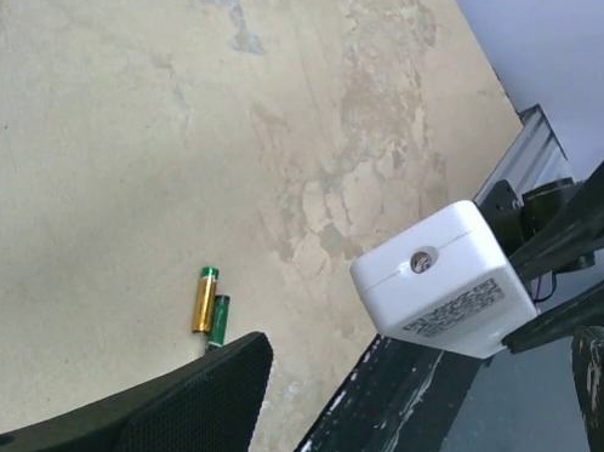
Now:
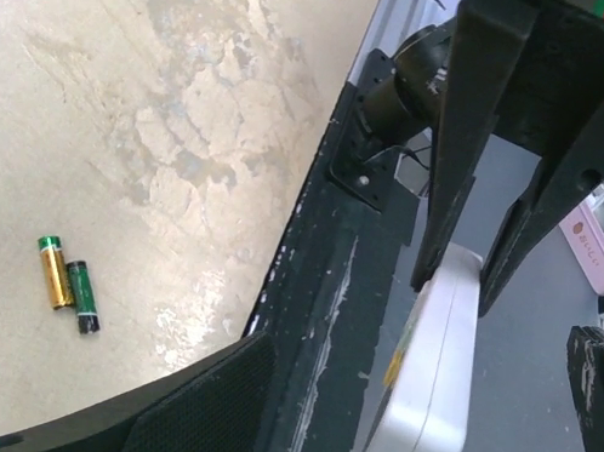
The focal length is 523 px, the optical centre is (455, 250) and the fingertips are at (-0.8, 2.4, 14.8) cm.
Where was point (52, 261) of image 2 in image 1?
[207, 289]
